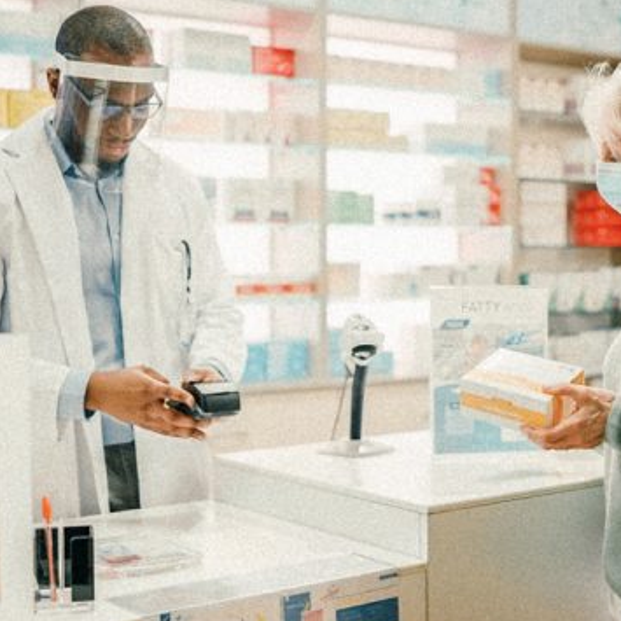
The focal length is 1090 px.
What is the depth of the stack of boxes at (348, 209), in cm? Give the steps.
Opposite edges: (327, 207), (374, 207)
Physical size across the line of sight ≈ 22.3 cm
Size in pixels = 374 − 327 = 47 px
Depth = focal length × physical size ÷ size in pixels = 1090 × 22.3 ÷ 47 = 517.2 cm
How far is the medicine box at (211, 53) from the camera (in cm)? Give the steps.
Opposite edges: (171, 46), (251, 55)
Physical size across the line of sight ≈ 35.0 cm
Size in pixels = √((251 − 171)² + (55 − 46)²) = 81 px
Depth = focal length × physical size ÷ size in pixels = 1090 × 35.0 ÷ 81 = 471.0 cm
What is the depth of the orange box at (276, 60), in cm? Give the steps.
Opposite edges: (251, 58), (296, 64)
Physical size across the line of sight ≈ 21.1 cm
Size in pixels = √((296 − 251)² + (64 − 58)²) = 45 px
Depth = focal length × physical size ÷ size in pixels = 1090 × 21.1 ÷ 45 = 511.1 cm
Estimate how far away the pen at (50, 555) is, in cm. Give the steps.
Opposite edges: (46, 496), (52, 602)
Physical size across the line of sight ≈ 15.3 cm
Size in pixels = √((52 − 46)² + (602 − 496)²) = 106 px
Depth = focal length × physical size ÷ size in pixels = 1090 × 15.3 ÷ 106 = 157.3 cm
